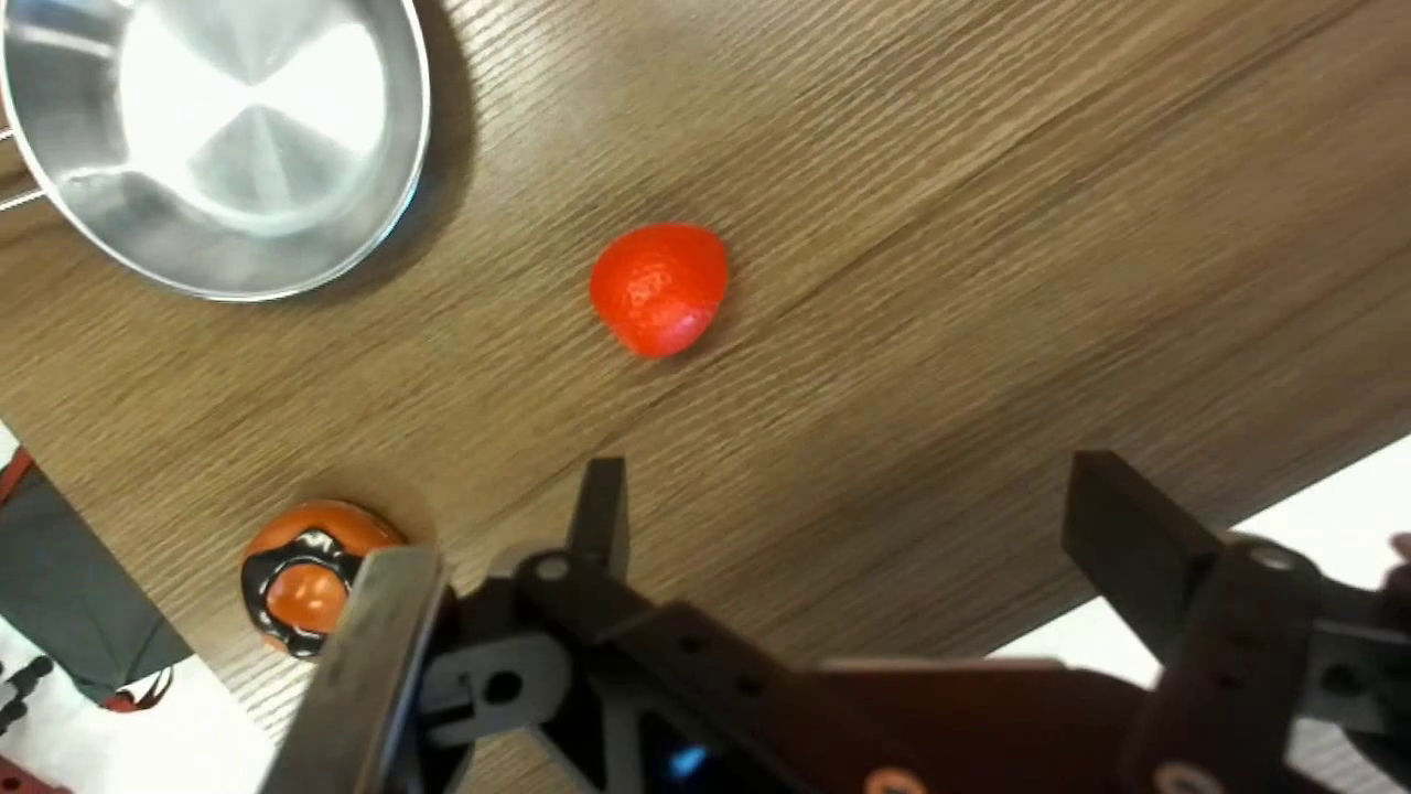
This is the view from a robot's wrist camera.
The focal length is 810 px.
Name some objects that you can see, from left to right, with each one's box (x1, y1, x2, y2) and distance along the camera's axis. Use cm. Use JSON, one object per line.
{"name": "stainless steel pan", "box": [0, 0, 430, 302], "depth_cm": 28.0}
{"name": "red toy strawberry", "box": [590, 224, 729, 358], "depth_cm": 25.5}

